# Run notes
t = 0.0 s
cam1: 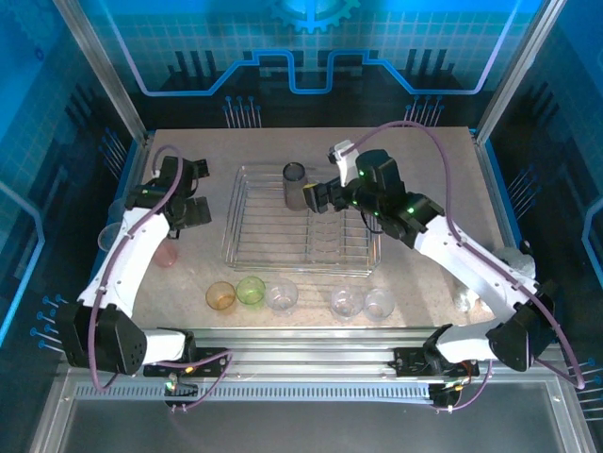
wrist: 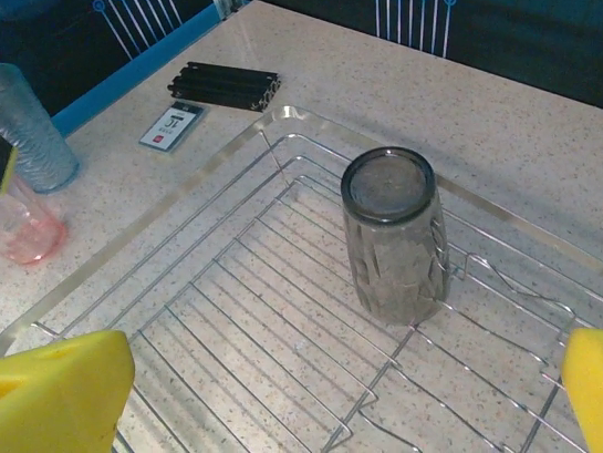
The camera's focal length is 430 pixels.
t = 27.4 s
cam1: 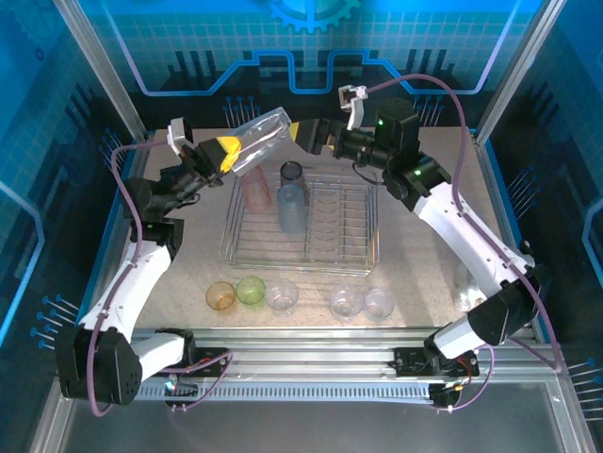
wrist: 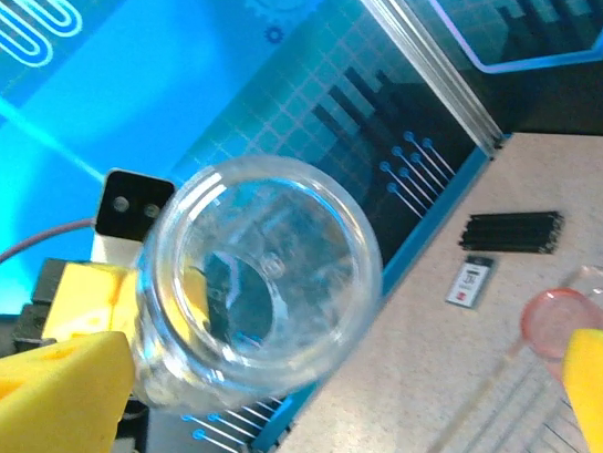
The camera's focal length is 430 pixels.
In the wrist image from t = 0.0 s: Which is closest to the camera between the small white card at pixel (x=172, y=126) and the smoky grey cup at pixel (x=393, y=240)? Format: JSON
{"result": "smoky grey cup"}
